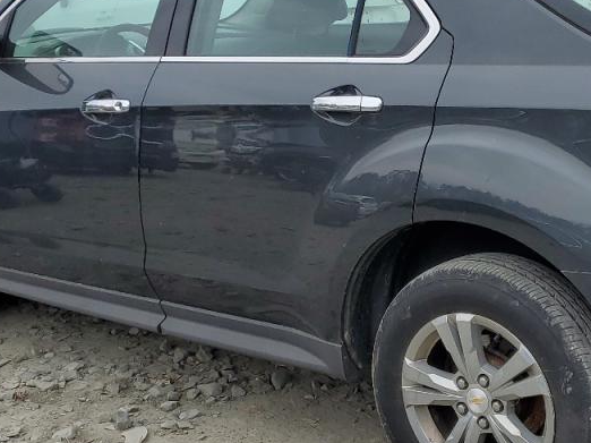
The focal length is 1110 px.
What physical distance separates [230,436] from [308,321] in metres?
0.67

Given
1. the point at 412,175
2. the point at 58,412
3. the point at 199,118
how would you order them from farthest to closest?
the point at 58,412, the point at 199,118, the point at 412,175

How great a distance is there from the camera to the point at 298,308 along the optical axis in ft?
11.1

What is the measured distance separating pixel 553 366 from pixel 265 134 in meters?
1.11

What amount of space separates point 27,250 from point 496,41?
2.09 m

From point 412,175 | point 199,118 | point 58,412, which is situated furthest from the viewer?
point 58,412

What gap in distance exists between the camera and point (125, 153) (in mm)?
3725

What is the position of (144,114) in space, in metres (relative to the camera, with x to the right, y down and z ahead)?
(-0.48, -0.34, 3.65)

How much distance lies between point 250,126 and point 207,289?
23.3 inches

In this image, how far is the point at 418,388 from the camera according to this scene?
3079 millimetres

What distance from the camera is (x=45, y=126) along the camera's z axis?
13.1 feet

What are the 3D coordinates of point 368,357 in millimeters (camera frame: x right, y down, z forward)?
(221, 407, 3350)

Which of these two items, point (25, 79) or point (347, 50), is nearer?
point (347, 50)

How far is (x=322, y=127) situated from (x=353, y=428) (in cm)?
117

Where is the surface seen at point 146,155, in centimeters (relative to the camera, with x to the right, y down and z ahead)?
(-47, -21, 365)

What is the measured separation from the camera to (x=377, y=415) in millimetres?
3884

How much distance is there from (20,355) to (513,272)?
2.48 metres

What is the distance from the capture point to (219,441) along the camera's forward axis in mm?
3785

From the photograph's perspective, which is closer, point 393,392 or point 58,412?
point 393,392

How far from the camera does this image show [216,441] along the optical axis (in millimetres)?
3786

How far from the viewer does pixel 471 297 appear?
9.45 feet

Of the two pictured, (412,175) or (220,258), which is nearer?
(412,175)

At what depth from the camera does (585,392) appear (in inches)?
107
